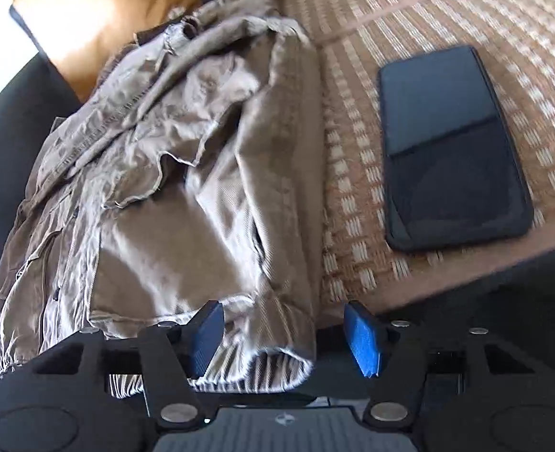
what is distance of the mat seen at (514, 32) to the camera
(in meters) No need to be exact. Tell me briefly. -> Its depth is about 0.20m.
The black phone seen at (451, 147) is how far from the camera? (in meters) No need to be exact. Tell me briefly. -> Around 0.18m.
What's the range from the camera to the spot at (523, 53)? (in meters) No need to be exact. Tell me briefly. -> Roughly 0.19m.
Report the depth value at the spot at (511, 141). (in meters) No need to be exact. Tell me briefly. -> Close to 0.16m.
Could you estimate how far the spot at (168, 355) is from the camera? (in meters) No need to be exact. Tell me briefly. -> Estimated at 0.08m.
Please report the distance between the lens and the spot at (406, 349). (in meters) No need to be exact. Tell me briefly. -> It's roughly 0.08m from the lens.
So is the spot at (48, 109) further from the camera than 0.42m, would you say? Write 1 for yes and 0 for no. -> 1
